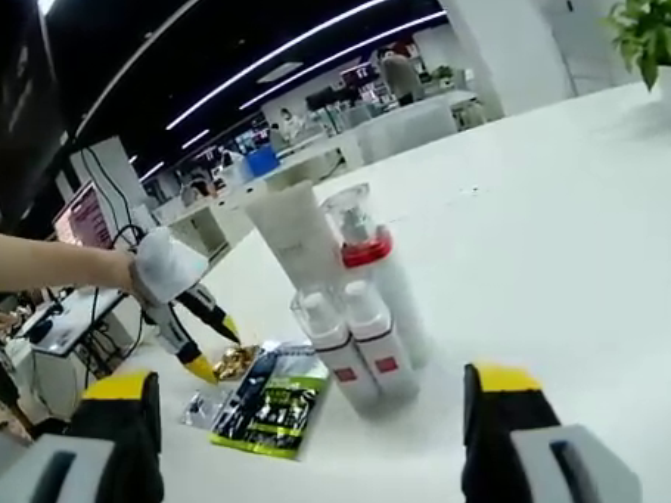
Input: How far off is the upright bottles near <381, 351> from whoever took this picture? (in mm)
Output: approx. 212 millimetres
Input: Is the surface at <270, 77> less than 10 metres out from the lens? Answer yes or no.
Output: yes
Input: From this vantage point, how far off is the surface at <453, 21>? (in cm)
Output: approx. 213.7 centimetres
